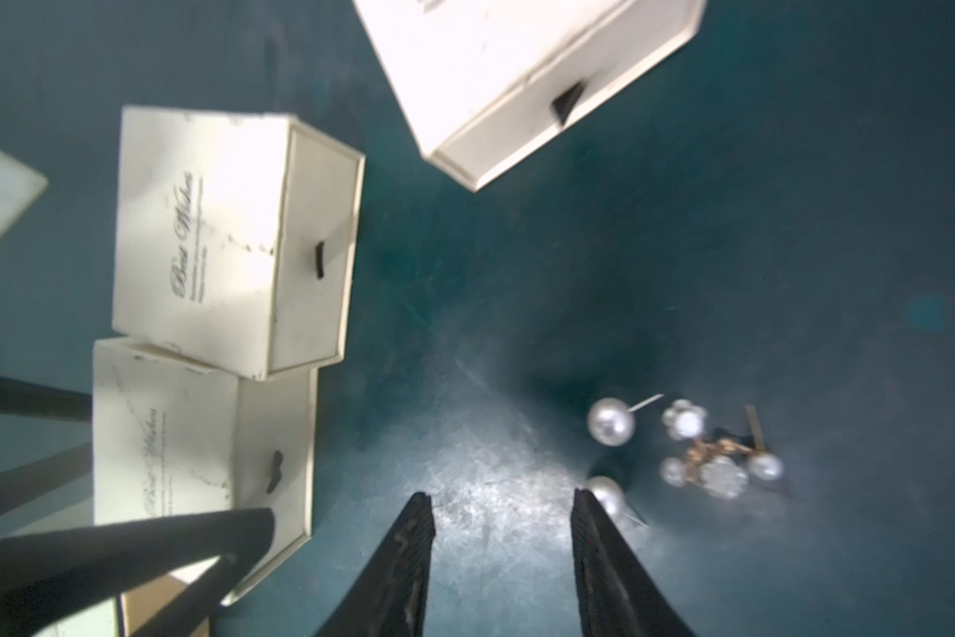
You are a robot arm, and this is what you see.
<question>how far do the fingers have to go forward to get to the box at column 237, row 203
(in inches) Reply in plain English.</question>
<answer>The box at column 237, row 203 lies ahead of the gripper tips, along the gripper axis, by 2in.</answer>
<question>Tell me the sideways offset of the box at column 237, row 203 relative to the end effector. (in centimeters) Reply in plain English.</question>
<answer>The lateral shift required before the jaws line up with the box at column 237, row 203 is 8cm to the left.</answer>
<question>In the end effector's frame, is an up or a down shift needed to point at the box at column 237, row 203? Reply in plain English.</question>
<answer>To aim directly at the box at column 237, row 203, the end effector must shift, in its own frame, up.</answer>
